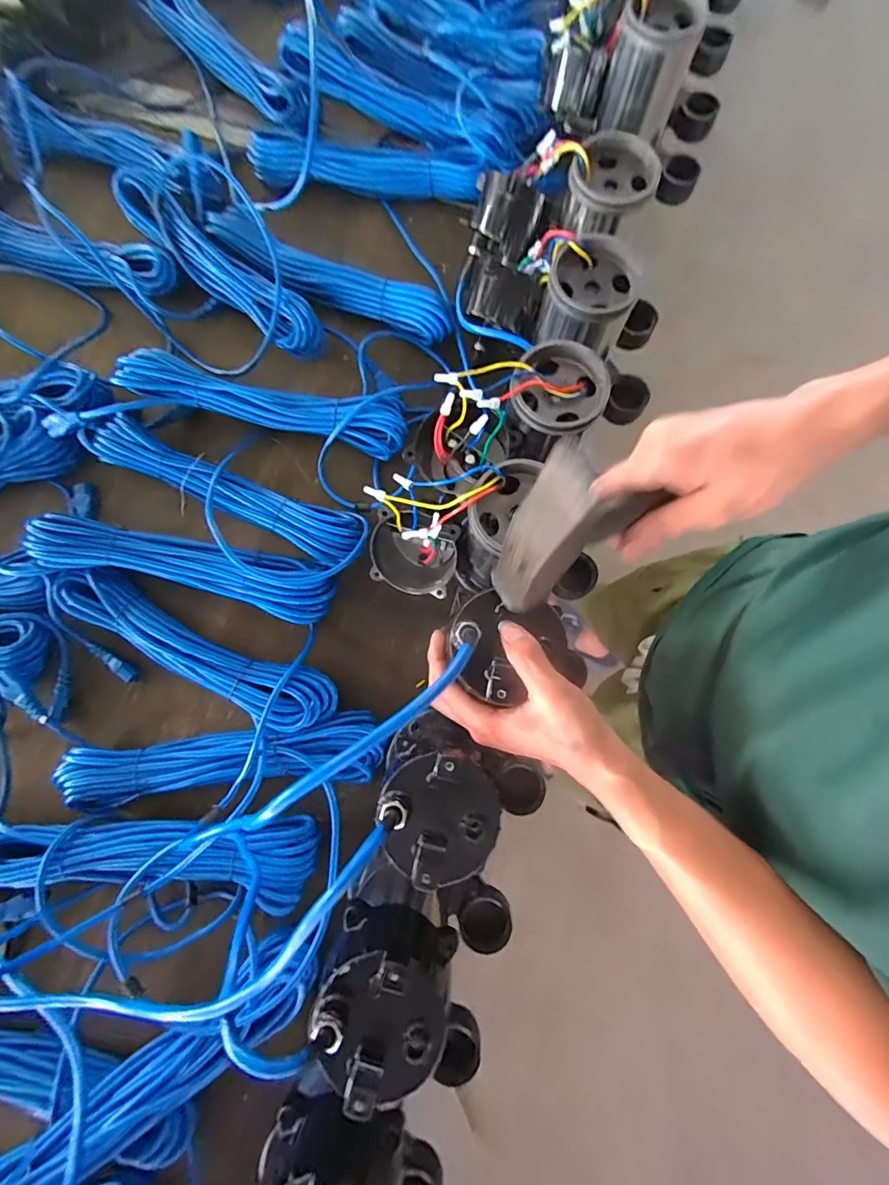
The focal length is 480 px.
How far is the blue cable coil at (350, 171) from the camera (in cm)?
67.6
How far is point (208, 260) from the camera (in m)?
0.610
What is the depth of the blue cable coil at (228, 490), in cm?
58.9
